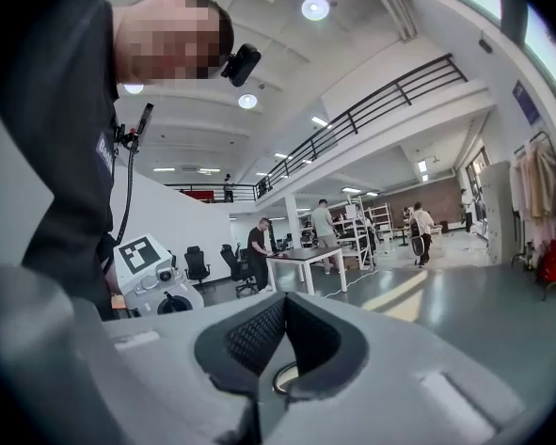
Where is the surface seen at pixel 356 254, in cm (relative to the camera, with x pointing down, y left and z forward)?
(68.6, -164.5, 271.9)

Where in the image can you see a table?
(309, 255)

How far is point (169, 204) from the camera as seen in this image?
3.233 m

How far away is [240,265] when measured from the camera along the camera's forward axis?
2.723m

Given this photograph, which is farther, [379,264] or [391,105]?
[379,264]

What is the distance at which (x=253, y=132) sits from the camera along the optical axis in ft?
18.421

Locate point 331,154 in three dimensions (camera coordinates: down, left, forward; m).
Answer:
(-1.466, -1.144, 2.756)

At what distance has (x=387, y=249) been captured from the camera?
13.980ft

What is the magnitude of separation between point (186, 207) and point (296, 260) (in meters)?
3.321

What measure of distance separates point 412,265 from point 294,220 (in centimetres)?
329.3

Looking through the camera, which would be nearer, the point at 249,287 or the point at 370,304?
the point at 370,304

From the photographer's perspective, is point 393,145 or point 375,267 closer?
point 393,145

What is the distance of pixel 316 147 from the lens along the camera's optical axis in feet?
10.911

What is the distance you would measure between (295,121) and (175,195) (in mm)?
4228

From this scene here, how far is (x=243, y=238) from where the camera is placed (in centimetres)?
604.4

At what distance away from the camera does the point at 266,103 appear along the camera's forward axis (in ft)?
13.869

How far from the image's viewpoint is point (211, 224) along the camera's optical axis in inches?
150.65

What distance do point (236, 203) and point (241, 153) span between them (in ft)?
10.094
